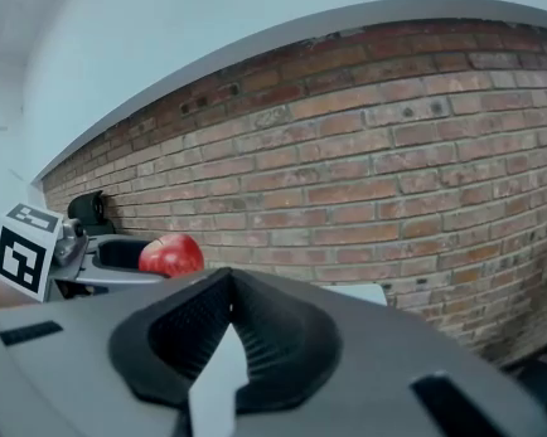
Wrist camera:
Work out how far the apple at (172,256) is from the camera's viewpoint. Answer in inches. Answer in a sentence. The apple at (172,256) sits about 7.8 inches away.
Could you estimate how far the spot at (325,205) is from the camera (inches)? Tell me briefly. 19.9 inches.
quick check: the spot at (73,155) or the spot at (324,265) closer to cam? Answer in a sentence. I'd say the spot at (324,265).
